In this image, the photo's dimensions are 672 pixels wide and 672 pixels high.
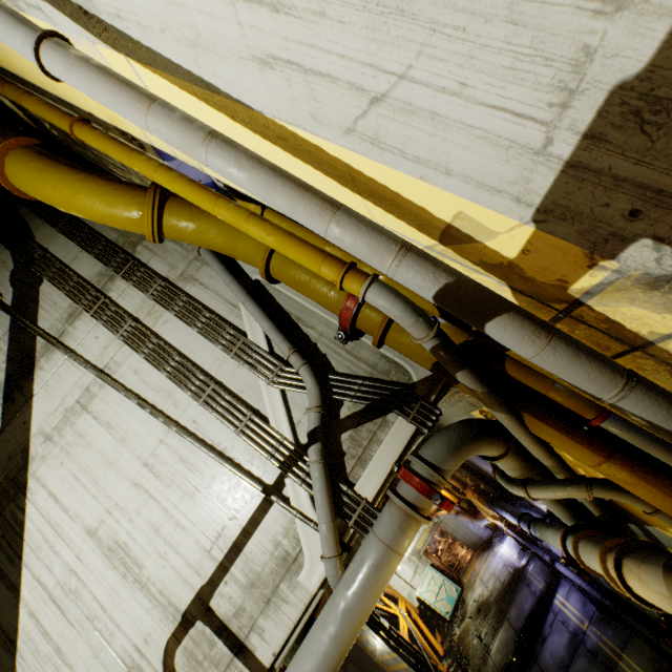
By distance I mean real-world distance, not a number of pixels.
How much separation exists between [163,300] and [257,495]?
3872 mm

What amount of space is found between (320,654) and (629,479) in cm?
410

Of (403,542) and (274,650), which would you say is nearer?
(403,542)

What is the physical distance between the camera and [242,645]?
15.0ft

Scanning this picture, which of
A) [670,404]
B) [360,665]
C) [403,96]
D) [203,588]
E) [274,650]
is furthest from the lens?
[360,665]

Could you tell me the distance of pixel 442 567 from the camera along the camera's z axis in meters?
20.2

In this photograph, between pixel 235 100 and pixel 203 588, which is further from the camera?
pixel 203 588

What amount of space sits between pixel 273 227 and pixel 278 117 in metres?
1.31

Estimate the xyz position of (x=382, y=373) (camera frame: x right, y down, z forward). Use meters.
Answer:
(0.75, 0.60, 5.38)

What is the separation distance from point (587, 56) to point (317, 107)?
141 centimetres

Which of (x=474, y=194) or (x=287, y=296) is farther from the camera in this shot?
(x=287, y=296)

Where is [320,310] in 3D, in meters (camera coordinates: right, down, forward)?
(-0.26, -0.44, 5.77)

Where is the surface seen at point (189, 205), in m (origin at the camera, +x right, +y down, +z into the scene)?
(-2.36, -2.10, 5.41)

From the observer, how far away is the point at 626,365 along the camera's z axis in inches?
95.1

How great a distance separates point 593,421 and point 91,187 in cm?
728

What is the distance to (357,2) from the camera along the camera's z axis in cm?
140

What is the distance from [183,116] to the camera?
229cm

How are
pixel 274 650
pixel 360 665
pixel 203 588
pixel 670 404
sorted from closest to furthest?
pixel 670 404, pixel 274 650, pixel 203 588, pixel 360 665

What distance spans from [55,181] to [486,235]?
20.0 feet

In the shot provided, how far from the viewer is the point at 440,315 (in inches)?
145

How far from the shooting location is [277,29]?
5.71 feet

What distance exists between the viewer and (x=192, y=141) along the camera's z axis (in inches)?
89.3

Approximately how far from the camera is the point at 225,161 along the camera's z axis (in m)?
2.24
